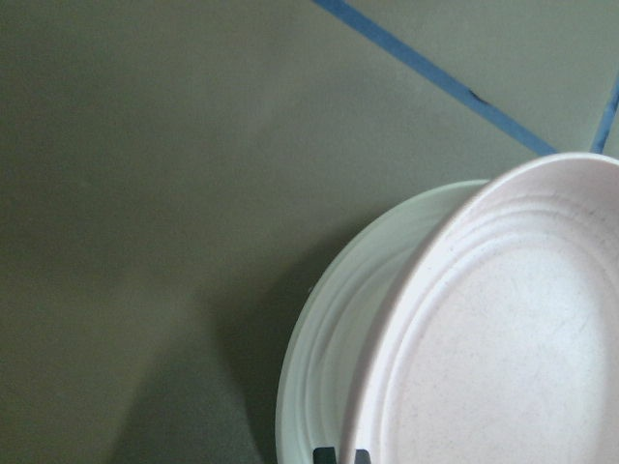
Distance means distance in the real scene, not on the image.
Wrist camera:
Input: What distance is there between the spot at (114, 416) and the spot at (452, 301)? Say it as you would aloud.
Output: one hundred fifty-six millimetres
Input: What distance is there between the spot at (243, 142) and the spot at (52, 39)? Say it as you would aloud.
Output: eighty-nine millimetres
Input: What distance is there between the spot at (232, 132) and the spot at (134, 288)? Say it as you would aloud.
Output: eighty-four millimetres
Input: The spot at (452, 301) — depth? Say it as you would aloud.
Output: one hundred ninety-three millimetres
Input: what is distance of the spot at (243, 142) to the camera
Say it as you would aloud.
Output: two hundred fifteen millimetres
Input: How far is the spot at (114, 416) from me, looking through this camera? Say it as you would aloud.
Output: one hundred ninety-seven millimetres
